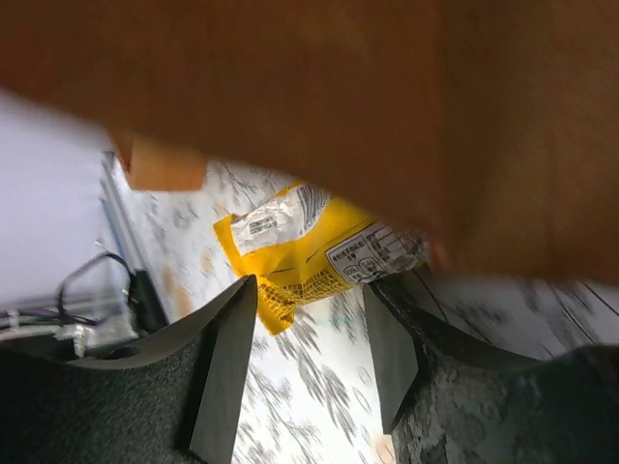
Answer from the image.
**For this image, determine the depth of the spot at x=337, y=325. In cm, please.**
17.1 cm

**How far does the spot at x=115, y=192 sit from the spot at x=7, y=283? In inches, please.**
10.2 in

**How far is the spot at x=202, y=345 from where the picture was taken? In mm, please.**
82 mm

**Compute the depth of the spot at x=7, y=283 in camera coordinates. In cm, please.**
55.9 cm

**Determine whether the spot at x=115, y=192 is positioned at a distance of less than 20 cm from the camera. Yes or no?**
no

